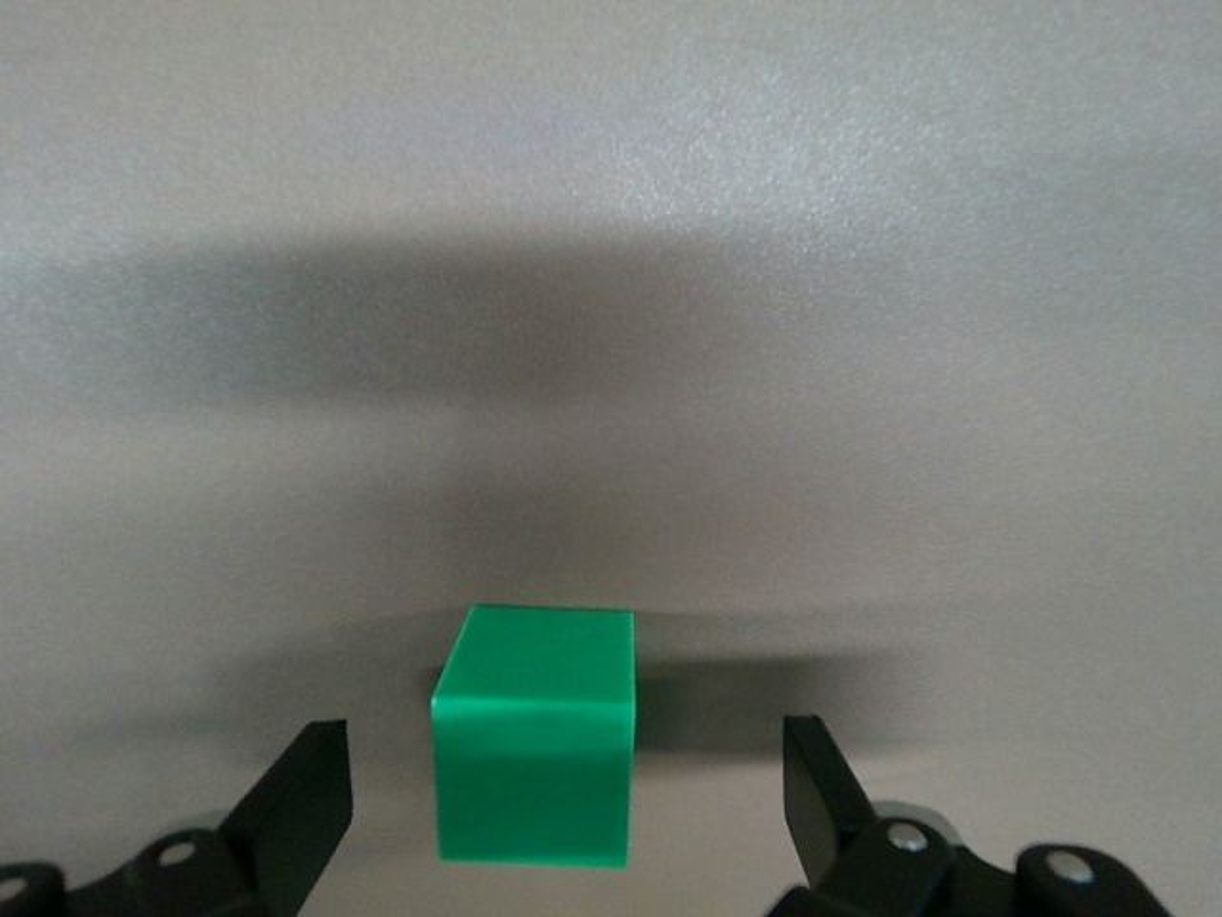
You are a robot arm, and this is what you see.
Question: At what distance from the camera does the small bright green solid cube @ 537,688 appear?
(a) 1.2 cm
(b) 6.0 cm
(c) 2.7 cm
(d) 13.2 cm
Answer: (d) 13.2 cm

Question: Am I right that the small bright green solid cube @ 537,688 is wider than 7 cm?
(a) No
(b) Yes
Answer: (a) No

